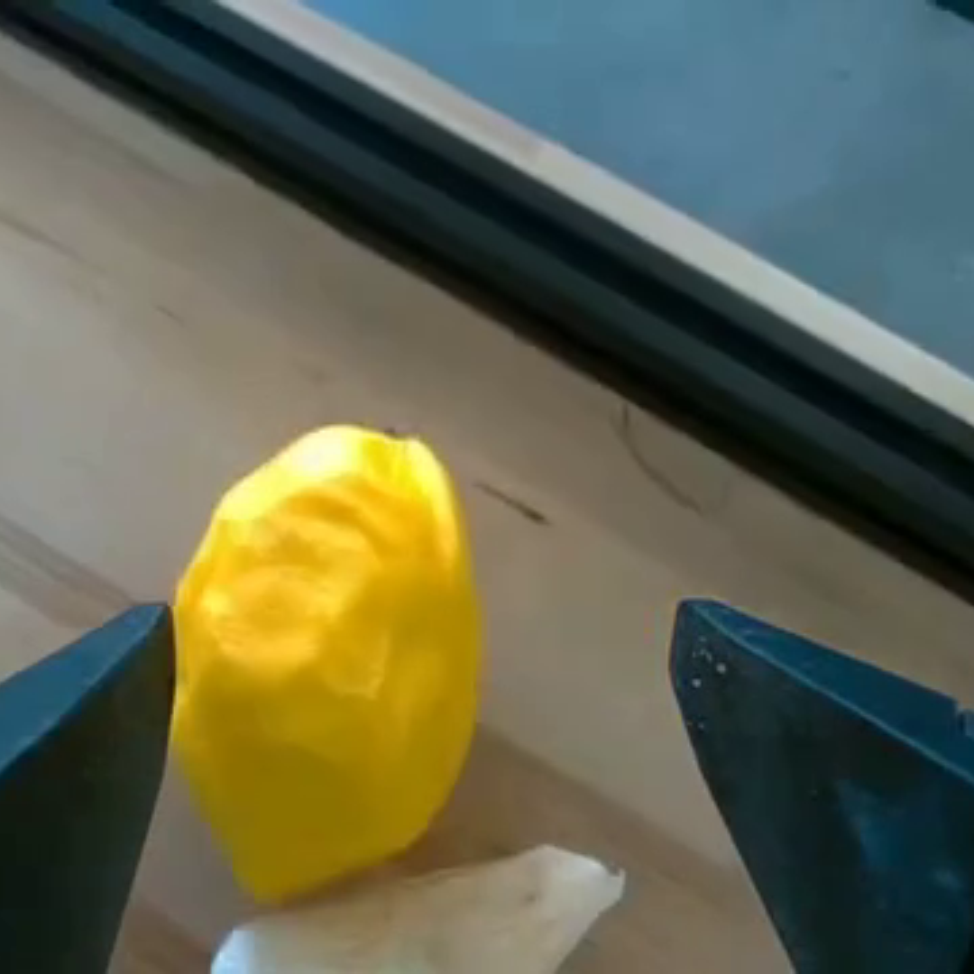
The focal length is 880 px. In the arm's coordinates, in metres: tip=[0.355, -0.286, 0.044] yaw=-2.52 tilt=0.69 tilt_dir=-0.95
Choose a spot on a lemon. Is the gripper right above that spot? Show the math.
Lemon: at (328, 650)
Spot straight below the gripper: (437, 652)
Gap right in the picture ≈ -0.015 m
Gap up in the picture ≈ 0.000 m
Picture right, in the arm's axes = (cos(yaw), sin(yaw)) = (cos(-2.52), sin(-2.52)) = (-0.813, -0.582)
Picture up, in the arm's axes = (-sin(yaw), cos(yaw)) = (0.582, -0.813)
Move = gap right × picture right + gap up × picture up = -0.015 × (-0.813, -0.582) + 0.000 × (0.582, -0.813) = (0.012, 0.009) m
Target = tip + move = (0.355, -0.286) + (0.012, 0.009) = (0.367, -0.277) m
Distance to move = √(0.012² + 0.009²) = 0.015 m
Lined up (within 0.02 m)? 0.015 < 0.02, so yes
